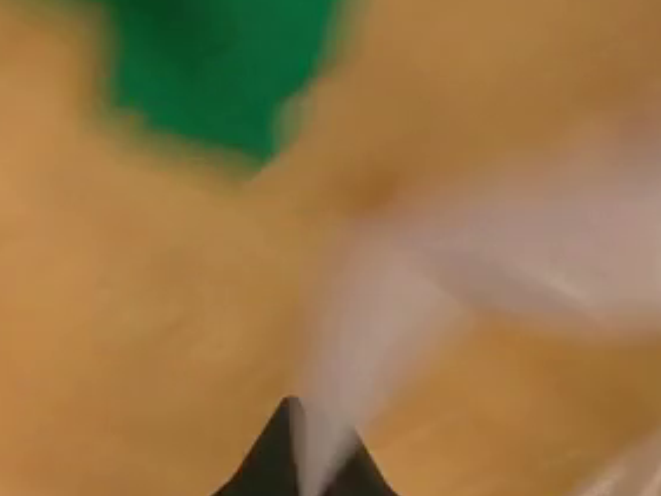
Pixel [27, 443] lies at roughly 350 mm from the camera.
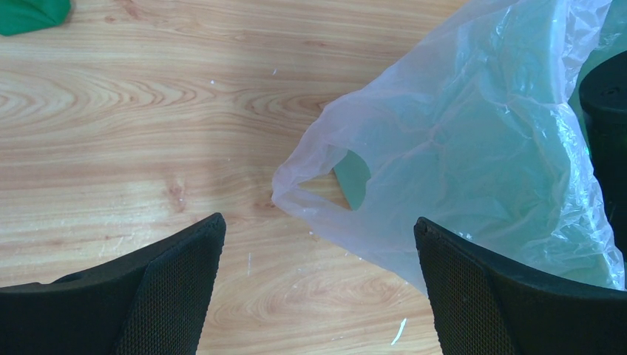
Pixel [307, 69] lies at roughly 344 mm from the camera.
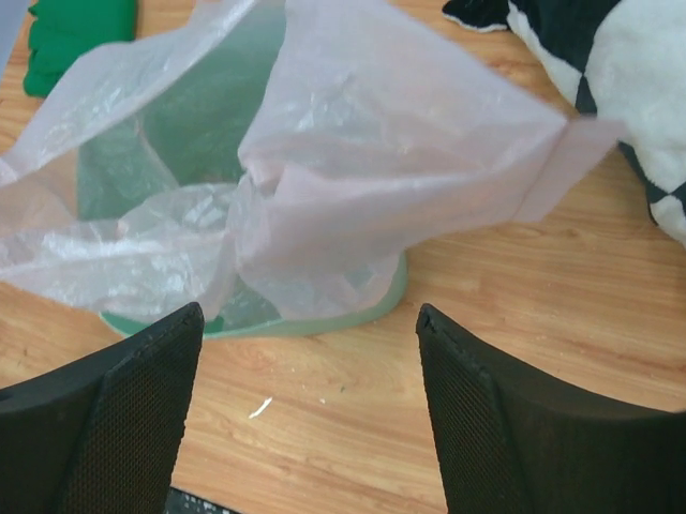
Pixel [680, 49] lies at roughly 332 mm from the camera.
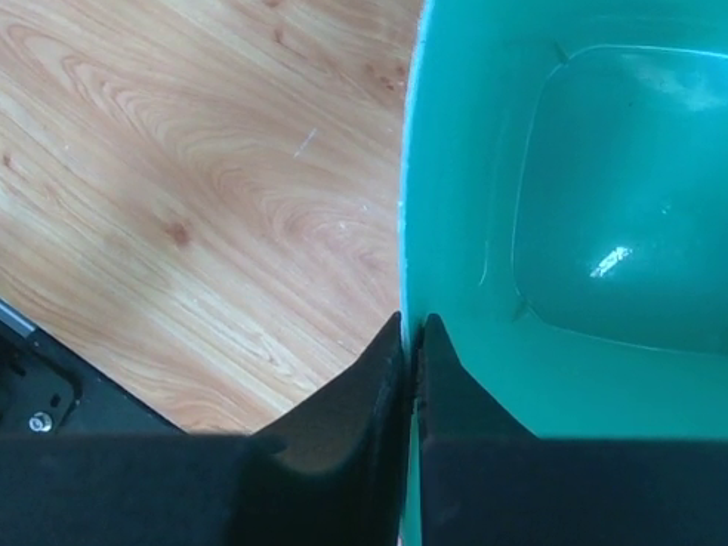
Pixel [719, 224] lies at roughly 312 mm from the camera.
